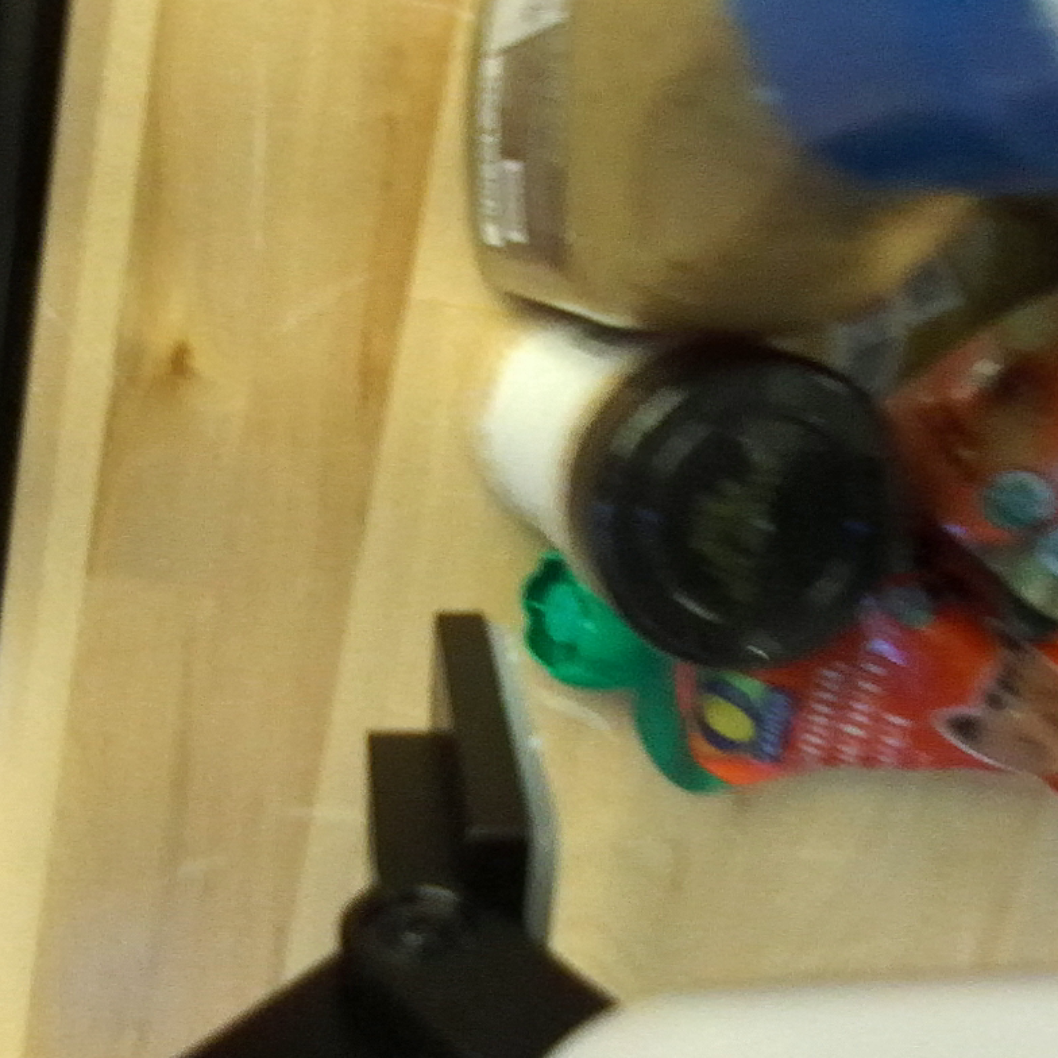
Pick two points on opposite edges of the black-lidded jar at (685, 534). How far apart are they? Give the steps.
Physical span ≈ 4.4 cm
Opposite edges: (675, 656), (703, 340)
Span in the image = √((703 - 675)² + (656 - 340)²) = 317 px
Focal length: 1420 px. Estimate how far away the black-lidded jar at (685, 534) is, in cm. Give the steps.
Depth = focal length · physical span / span in the image = 1420 · 4.4 / 317 = 19.7 cm
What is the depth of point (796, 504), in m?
0.193
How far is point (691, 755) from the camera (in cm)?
30.8
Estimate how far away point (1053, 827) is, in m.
0.334
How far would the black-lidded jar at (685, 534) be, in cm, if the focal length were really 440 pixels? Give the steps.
Depth = focal length · physical span / span in the image = 440 · 4.4 / 317 = 6.1 cm
